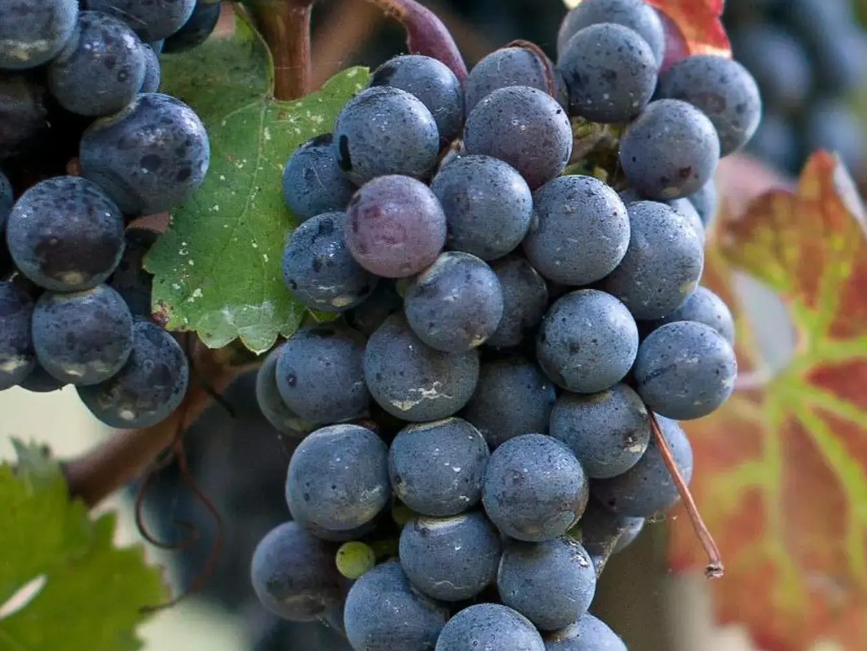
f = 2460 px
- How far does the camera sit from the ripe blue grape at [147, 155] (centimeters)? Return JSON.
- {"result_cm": 31.0}
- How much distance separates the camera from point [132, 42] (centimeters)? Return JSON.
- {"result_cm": 30.7}
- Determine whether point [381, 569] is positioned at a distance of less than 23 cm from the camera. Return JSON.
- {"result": false}
